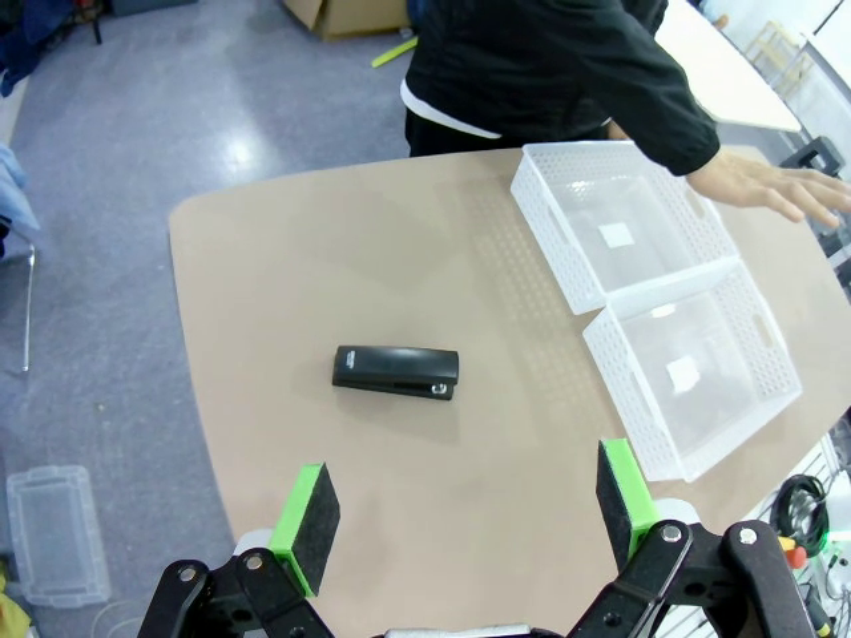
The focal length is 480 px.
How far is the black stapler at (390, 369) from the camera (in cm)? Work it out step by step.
Actual size ≈ 11.2 cm
Endpoints: (334, 364), (457, 376)
Size in pixels = √((457 - 334)² + (376 - 364)²) = 124 px
Distance = focal length · actual size / size in pixels = 480 · 11.2 / 124 = 43.4 cm
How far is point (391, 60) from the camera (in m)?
2.03
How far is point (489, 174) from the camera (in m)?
0.62
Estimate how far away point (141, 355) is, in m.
1.26
